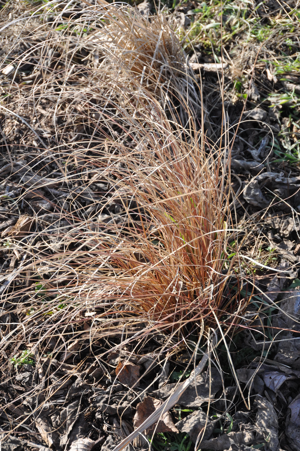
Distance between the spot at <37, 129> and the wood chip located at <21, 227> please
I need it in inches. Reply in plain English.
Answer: Estimated: 8.7 inches.
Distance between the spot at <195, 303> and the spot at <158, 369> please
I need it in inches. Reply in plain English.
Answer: Estimated: 4.9 inches.
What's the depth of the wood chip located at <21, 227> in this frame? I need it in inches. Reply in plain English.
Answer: It's about 33.4 inches away.
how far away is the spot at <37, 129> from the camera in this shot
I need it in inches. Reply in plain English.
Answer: Estimated at 37.4 inches.
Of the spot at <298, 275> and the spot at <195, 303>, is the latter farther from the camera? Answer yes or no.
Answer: no
